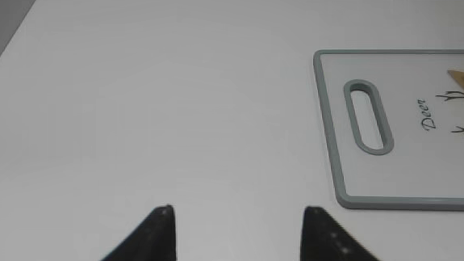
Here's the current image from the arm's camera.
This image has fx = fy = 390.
**Is the board at (x=330, y=127) sitting left or right of the fingertips?**
Right

**What distance is the board at (x=330, y=127) from the camera at (metres)?**
0.434 m

